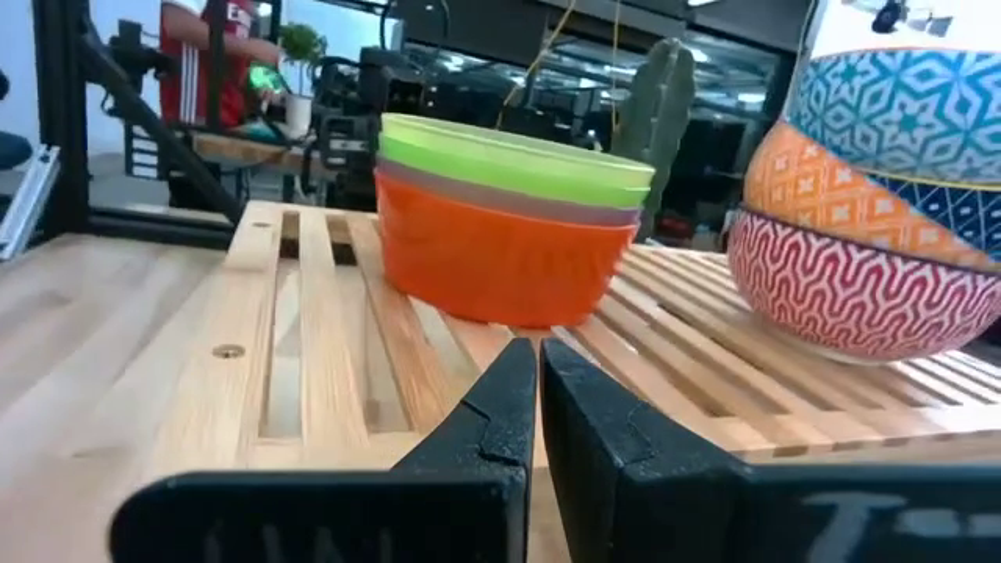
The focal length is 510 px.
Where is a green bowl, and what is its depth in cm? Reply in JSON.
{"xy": [505, 161], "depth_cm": 17.0}
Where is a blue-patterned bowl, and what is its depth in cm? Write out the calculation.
Pixel: (898, 107)
Edge pixels: (893, 175), (900, 48)
Apparent size = √((900 − 893)² + (175 − 48)²) = 127 px
Real size ≈ 4.8 cm
Distance = focal length × real size ÷ apparent size = 510 × 4.8 ÷ 127 = 19.3 cm
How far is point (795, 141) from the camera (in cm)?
22.9
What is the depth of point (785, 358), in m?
0.235
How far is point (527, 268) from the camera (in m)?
0.188
